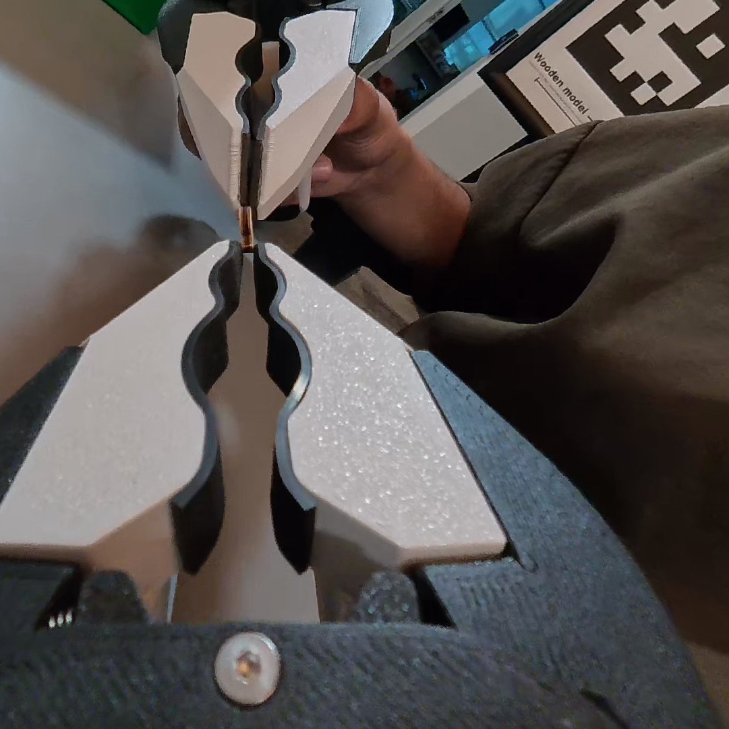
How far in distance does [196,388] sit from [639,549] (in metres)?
0.233

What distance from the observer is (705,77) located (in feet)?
2.235

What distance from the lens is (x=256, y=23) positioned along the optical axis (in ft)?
0.598

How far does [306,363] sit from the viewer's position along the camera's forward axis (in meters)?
0.093

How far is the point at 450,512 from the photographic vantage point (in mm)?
75

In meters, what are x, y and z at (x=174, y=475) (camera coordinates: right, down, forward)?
(-0.026, 0.015, 0.071)

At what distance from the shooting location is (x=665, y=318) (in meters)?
0.286

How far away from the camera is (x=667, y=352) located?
10.87 inches

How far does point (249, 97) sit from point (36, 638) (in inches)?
6.43

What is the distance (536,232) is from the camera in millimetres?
360

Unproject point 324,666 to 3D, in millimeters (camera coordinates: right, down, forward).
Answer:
(-5, 27, 54)

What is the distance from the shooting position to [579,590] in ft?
0.230

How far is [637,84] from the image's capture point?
0.694m

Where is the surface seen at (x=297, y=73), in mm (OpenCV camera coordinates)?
(-23, -95, 165)
